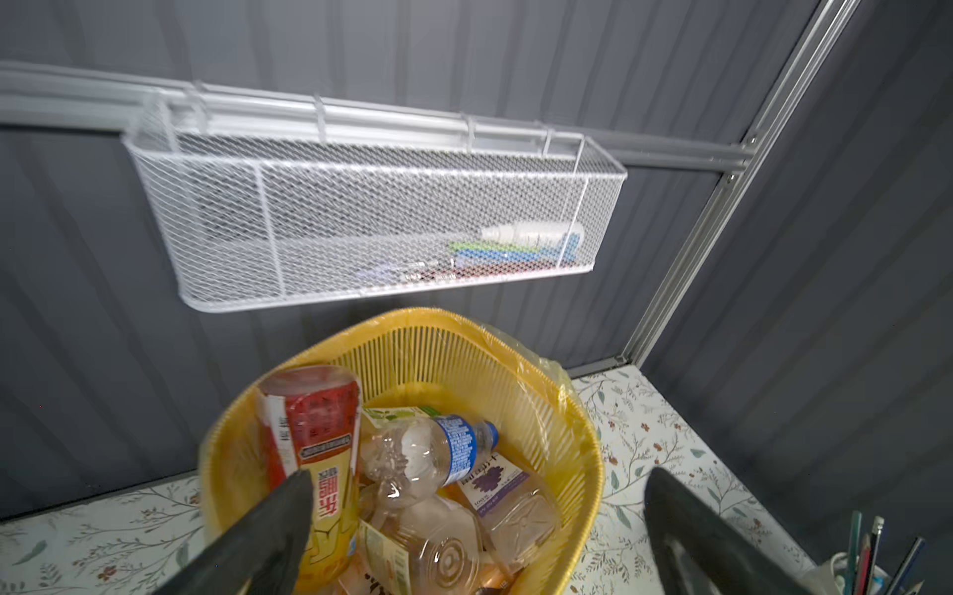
> State whether the blue-labelled bottle at (439,453) appears to the right or left of the fingertips in the image.
(1) right (2) left
2
> Going from the tall red-and-yellow bottle at (315,438) to the blue-labelled bottle at (439,453), what are the camera-frame left/right, up/down and forward/back distances?
(1) 8 centimeters right, 3 centimeters down, 6 centimeters forward (2) 8 centimeters right, 3 centimeters up, 6 centimeters forward (3) 8 centimeters left, 3 centimeters down, 6 centimeters forward (4) 8 centimeters left, 3 centimeters up, 6 centimeters forward
1
